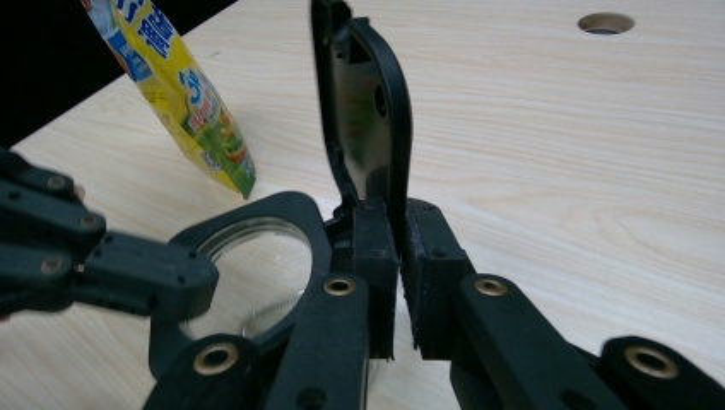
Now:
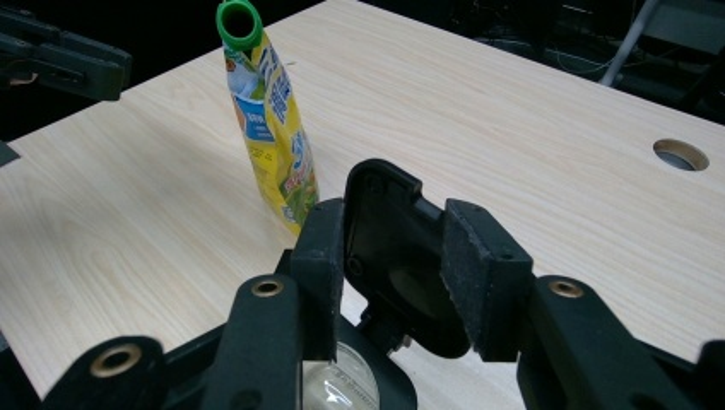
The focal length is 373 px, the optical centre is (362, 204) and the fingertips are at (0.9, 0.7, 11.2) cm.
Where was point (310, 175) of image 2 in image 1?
[221, 116]
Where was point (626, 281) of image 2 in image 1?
[567, 139]
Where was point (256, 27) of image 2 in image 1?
out of view
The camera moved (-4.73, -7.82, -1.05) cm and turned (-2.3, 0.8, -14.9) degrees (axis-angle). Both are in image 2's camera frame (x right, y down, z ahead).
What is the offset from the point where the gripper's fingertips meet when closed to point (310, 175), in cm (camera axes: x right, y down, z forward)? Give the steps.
Same point in image 1: (221, 116)
Lens distortion: small
With the camera's turn undone = (221, 116) rotated by (2.3, -0.8, 14.9) degrees = (243, 65)
Parallax in y = 65 − 175 = -110 px
Pixels from centre = 65 − 204 = -139 px
Depth = (focal length × move down − pixels from centre × move ahead) ÷ parallax = (373 × (-7.82) − (-139) × (-1.05)) ÷ (-110) = (-2916.86 − 145.95) ÷ (-110) = -3062.81 ÷ (-110) = 27.8 cm
Right of the camera = (x − centre x) × depth ÷ focal length = (310 − 362) × 27.8 ÷ 373 = -3.9 cm
Down from the camera = (y − centre y) × depth ÷ focal length = (175 − 204) × 27.8 ÷ 373 = -2.2 cm
From the fingertips = (right, down, depth) − fingertips = (-3.9, -2.2, 27.8) − (0.9, 0.7, 11.2) = (-4.8, -2.9, 16.6) cm
Between the fingers? no
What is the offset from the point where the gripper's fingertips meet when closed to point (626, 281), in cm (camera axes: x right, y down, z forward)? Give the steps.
Same point in image 1: (567, 139)
Lens distortion: small
With the camera's turn undone = (567, 139) rotated by (2.3, -0.8, 14.9) degrees = (573, 178)
Parallax in y = 178 − 281 = -103 px
Pixels from centre = 178 − 204 = -26 px
Depth = (focal length × move down − pixels from centre × move ahead) ÷ parallax = (373 × (-7.82) − (-26) × (-1.05)) ÷ (-103) = (-2916.86 − 27.3) ÷ (-103) = -2944.16 ÷ (-103) = 28.6 cm
Right of the camera ≈ 20.5 cm
Down from the camera ≈ 6.0 cm
From the fingertips = (right, down, depth) − fingertips = (20.5, 6.0, 28.6) − (0.9, 0.7, 11.2) = (19.6, 5.3, 17.4) cm
Between the fingers? no
